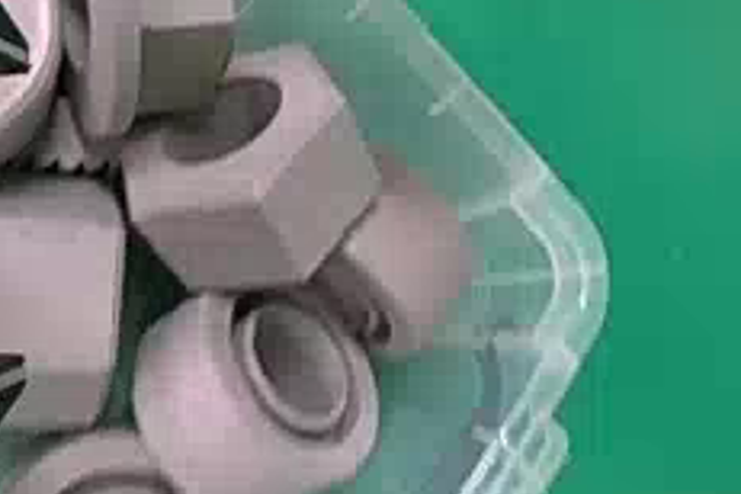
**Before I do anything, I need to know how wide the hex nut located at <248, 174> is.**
Looks like 8.7 centimetres.

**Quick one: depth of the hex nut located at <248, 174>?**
It's 23.1 centimetres away.

